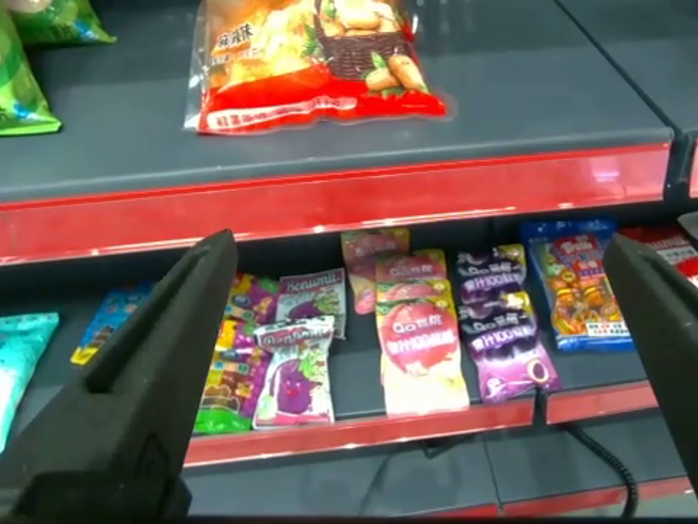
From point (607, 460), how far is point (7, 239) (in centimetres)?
102.9

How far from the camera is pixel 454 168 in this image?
0.303 metres

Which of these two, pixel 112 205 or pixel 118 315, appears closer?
pixel 112 205

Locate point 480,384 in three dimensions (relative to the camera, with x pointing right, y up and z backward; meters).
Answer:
(0.179, -0.166, -0.628)

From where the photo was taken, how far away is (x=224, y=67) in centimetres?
33.7

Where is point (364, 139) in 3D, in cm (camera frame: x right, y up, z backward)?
(1.1, 8.3, -32.3)

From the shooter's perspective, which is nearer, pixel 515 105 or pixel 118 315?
pixel 515 105

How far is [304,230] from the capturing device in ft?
1.042

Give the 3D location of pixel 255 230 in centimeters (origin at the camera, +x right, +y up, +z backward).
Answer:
(-6.1, 2.1, -31.8)

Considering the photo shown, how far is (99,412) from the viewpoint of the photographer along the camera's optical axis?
2.88 inches

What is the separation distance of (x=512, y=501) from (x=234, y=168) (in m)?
0.871

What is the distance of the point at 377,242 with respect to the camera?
0.784 m

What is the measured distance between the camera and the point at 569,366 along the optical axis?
636 millimetres

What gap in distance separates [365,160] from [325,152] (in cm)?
2.8

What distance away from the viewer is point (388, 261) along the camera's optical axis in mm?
764

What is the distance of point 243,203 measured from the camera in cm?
31.1

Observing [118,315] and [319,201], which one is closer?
[319,201]

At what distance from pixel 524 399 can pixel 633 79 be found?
1.378 feet

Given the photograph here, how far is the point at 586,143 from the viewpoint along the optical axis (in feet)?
1.022

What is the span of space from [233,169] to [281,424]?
0.412 metres

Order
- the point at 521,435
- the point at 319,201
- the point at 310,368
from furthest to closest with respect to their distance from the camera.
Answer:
the point at 521,435, the point at 310,368, the point at 319,201

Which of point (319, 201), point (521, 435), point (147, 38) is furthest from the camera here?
point (521, 435)

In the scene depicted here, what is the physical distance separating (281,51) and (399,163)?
111mm
